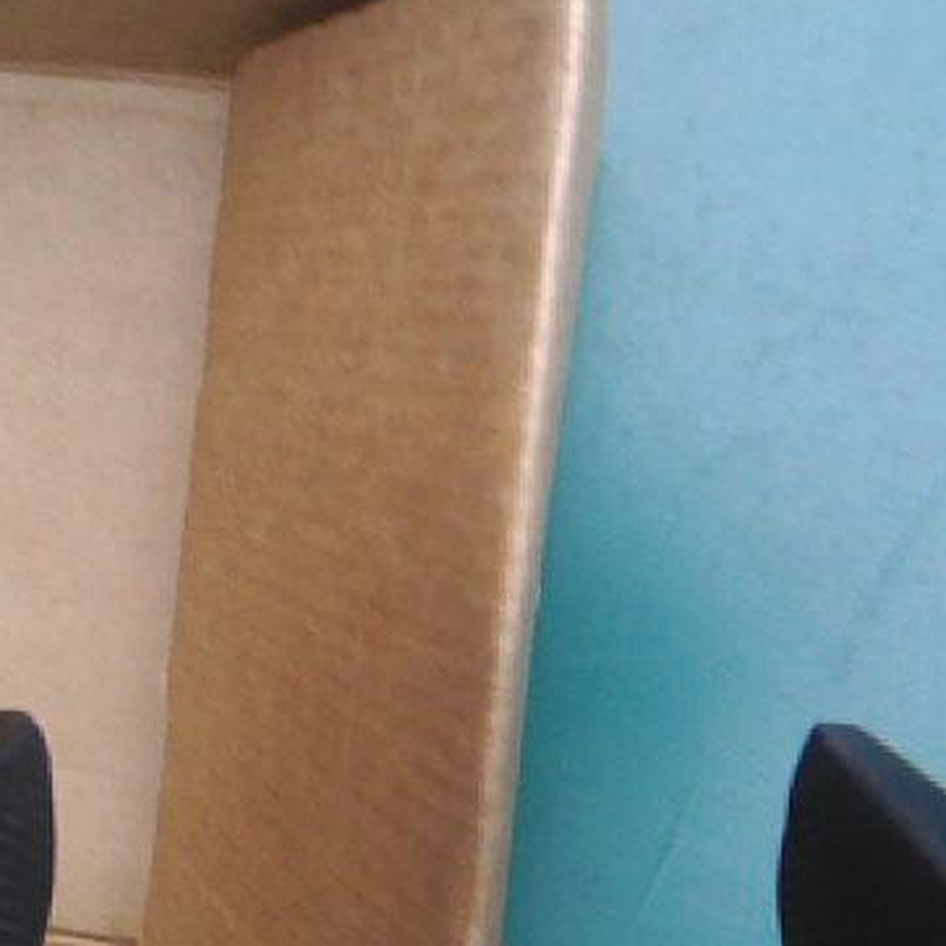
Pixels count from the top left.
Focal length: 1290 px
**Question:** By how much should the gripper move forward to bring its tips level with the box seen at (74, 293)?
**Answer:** Roughly 161 mm ahead of the tips.

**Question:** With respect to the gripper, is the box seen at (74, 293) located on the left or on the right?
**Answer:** Confirmed: left.

